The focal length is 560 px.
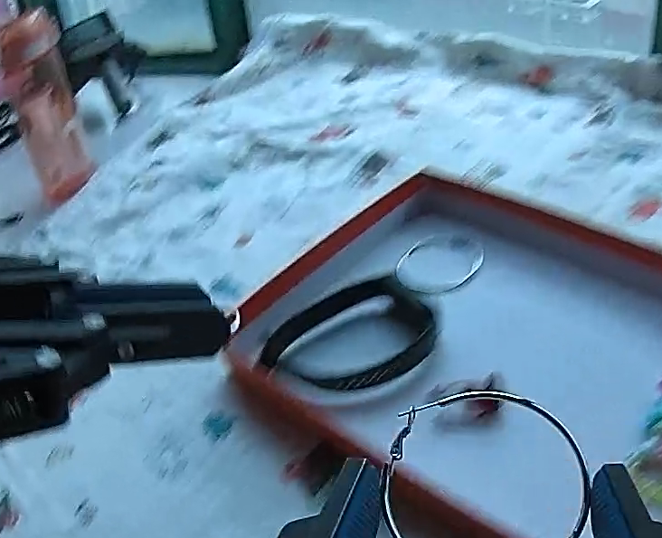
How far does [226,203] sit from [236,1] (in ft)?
1.455

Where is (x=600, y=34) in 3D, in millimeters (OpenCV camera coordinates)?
(264, -256, 498)

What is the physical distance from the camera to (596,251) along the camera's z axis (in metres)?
0.307

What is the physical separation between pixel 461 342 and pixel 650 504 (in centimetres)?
13.2

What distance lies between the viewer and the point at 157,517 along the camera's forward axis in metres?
0.247

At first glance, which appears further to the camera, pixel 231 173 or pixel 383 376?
pixel 231 173

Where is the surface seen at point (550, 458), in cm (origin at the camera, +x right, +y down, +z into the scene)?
(9.6, 8.6, 22.5)

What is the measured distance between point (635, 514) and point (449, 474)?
0.525ft

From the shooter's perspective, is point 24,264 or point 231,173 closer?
point 24,264

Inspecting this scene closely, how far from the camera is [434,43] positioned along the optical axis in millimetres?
591

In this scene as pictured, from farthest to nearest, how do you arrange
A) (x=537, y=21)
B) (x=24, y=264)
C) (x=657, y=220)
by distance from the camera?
1. (x=537, y=21)
2. (x=657, y=220)
3. (x=24, y=264)

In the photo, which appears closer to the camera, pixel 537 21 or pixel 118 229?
pixel 118 229

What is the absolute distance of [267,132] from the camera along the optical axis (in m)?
0.537

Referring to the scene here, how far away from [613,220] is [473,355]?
0.519 ft

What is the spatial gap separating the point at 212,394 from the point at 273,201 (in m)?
0.189

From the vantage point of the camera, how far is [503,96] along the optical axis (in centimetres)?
51.3

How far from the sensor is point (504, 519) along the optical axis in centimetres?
20.9

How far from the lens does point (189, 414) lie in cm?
29.4

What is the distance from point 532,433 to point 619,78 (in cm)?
39.0

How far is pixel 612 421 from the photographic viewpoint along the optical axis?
230mm

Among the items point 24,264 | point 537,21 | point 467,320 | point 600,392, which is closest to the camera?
point 24,264

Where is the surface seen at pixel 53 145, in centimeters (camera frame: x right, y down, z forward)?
(-32.1, -14.2, 56.5)

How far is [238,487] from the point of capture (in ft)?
0.825
